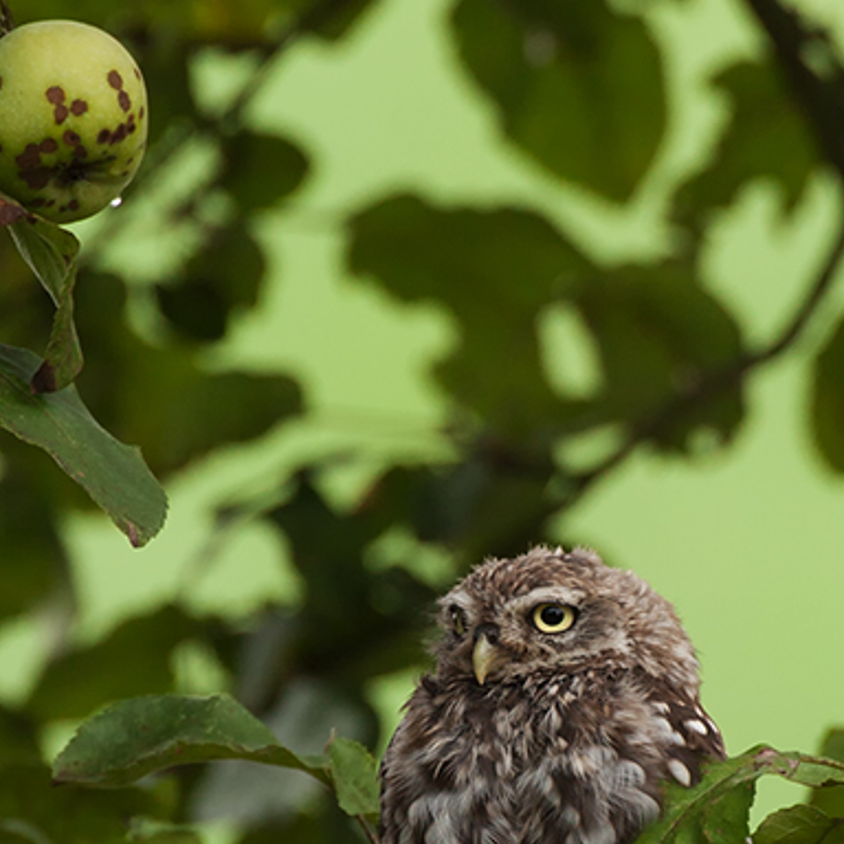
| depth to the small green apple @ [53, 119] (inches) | 42.4 |
